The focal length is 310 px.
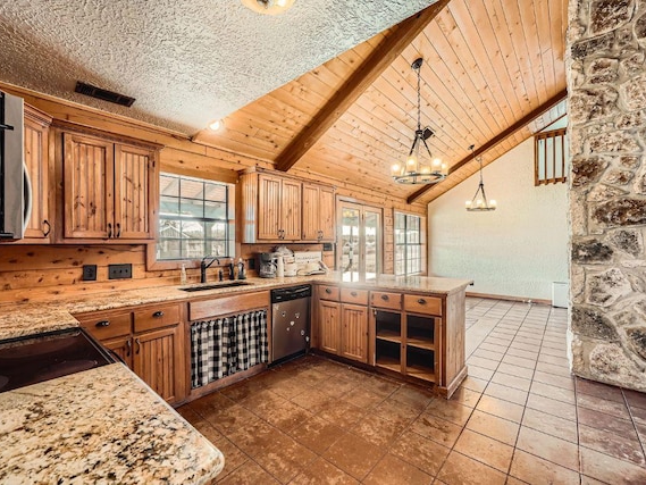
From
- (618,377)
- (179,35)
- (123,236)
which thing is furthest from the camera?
(618,377)

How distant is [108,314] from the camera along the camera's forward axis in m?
2.03

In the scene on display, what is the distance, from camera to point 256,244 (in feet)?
12.4

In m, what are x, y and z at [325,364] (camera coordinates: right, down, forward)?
(0.02, 1.31, 3.30)

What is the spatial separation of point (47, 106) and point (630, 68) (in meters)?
4.89

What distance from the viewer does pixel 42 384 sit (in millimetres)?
934

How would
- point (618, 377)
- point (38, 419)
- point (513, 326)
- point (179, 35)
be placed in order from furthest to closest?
point (513, 326), point (618, 377), point (179, 35), point (38, 419)

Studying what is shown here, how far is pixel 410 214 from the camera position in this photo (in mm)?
7415

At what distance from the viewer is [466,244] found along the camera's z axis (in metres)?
7.57

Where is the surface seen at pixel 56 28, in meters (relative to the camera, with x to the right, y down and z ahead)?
(-1.43, -1.14, 1.58)

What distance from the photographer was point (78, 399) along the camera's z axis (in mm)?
853

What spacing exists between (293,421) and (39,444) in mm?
1882

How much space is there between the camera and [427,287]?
276 centimetres

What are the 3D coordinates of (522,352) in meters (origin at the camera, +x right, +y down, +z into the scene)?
(2.35, 1.30, 3.71)

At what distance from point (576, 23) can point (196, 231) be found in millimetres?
4322

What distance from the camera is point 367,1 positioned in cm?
156

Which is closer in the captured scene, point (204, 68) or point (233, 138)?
point (204, 68)

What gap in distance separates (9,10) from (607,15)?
447 cm

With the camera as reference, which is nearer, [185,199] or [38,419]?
[38,419]

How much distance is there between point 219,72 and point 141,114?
1058 mm

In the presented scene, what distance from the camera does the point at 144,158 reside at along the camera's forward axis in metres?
2.52

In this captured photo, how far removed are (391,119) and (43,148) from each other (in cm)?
375
